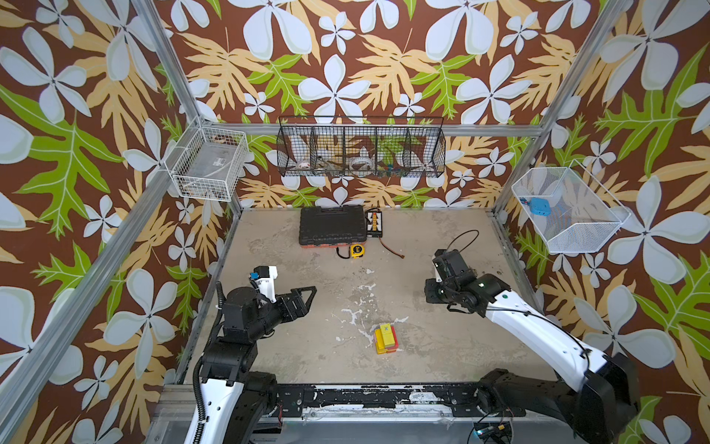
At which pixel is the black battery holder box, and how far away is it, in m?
(374, 219), 1.165 m
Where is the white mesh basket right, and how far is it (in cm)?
(559, 204), 88.8 cm
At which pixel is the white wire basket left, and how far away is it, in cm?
(210, 161), 87.9 cm
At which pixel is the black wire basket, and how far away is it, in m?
(399, 146), 0.983 m
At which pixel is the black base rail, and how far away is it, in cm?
(471, 400), 75.8 cm
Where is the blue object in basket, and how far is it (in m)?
(538, 206), 0.870 m
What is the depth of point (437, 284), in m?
0.731
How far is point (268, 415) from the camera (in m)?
0.727
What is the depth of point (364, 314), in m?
0.922
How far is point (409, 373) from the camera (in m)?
0.809
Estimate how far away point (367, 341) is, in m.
0.867
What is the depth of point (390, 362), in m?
0.827
